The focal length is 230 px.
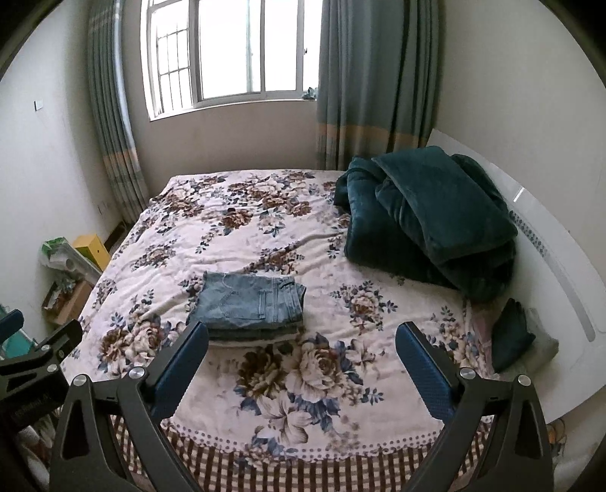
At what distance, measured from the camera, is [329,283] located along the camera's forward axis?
35.89 inches

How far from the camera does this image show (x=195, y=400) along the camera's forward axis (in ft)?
1.814

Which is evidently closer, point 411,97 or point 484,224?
point 484,224

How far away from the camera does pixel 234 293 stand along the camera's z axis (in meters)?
0.727

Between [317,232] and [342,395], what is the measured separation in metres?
0.751

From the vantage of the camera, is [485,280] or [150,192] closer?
[485,280]

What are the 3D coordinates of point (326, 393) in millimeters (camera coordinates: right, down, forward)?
(80, 394, 602)

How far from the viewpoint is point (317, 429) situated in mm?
520

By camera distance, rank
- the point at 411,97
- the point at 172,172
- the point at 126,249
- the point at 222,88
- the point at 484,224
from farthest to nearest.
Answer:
the point at 172,172, the point at 222,88, the point at 411,97, the point at 126,249, the point at 484,224

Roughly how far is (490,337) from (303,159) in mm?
1755

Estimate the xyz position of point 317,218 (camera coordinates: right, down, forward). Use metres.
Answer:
(0.094, -0.210, 1.208)

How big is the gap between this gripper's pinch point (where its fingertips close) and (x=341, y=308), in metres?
0.731

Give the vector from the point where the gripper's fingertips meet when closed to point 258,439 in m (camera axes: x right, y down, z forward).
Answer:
(-0.112, 0.458, 0.361)

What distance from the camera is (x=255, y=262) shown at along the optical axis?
976 mm

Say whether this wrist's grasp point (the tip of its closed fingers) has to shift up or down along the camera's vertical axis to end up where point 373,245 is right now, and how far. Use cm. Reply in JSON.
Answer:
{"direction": "up", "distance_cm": 9.2}

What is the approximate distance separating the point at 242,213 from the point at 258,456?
1.135 metres

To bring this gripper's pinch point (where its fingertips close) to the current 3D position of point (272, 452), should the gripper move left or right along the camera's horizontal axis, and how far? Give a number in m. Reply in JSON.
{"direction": "left", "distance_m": 0.075}

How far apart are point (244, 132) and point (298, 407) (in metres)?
1.820

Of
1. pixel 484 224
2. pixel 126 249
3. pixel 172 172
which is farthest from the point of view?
pixel 172 172

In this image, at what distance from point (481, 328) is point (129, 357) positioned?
1.371m

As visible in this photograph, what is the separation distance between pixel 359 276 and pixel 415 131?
1376mm

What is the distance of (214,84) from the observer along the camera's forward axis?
4.867 feet

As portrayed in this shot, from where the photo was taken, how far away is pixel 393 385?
605 millimetres

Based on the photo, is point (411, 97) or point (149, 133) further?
point (149, 133)

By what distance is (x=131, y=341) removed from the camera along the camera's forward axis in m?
0.666

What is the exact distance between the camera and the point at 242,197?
136.7cm

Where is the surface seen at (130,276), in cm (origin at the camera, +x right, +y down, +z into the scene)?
(-81.1, 8.5, 90.2)
